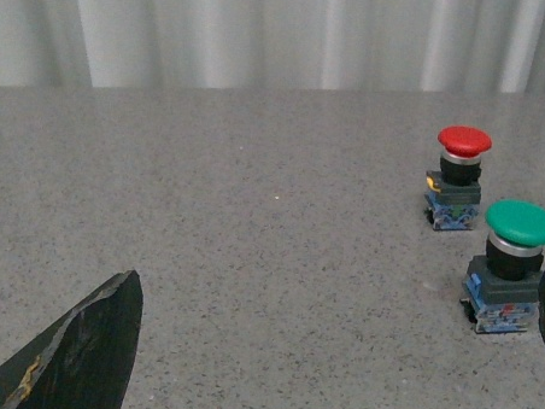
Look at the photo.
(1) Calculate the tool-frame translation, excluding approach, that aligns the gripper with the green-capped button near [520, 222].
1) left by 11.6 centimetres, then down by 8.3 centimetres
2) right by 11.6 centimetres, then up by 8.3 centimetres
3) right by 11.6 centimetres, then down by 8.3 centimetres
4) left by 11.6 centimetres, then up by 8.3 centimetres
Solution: 3)
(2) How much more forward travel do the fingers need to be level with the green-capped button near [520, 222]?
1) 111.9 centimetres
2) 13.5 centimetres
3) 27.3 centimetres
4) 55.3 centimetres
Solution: 2)
